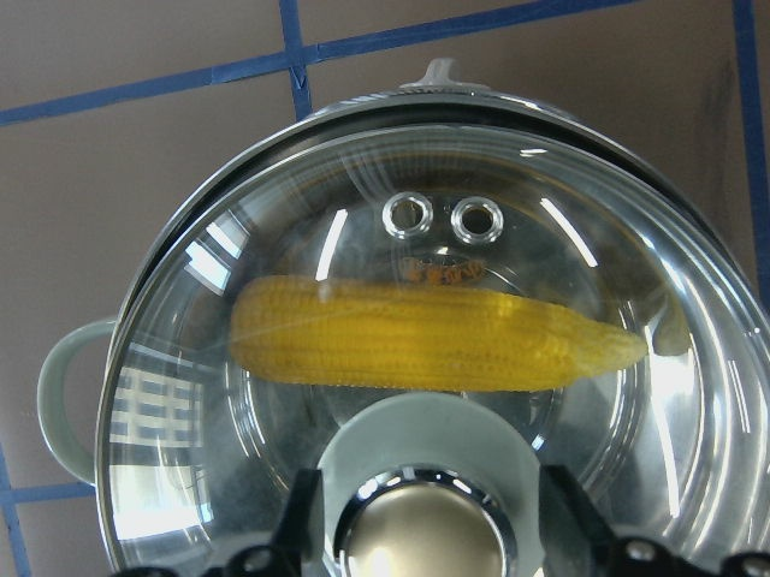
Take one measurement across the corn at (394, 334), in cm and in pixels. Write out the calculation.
Actual size ≈ 17.6 cm
Edges: (231, 326), (645, 348)
Apparent size = √((645 − 231)² + (348 − 326)²) = 415 px
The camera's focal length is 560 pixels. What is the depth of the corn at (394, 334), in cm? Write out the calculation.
Distance from the camera = focal length × actual size ÷ apparent size = 560 × 17.6 ÷ 415 = 23.7 cm
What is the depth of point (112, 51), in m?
0.325
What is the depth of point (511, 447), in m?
0.154
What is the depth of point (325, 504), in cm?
15.2
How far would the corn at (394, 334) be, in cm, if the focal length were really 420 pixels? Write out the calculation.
Distance from the camera = focal length × actual size ÷ apparent size = 420 × 17.6 ÷ 415 = 17.8 cm
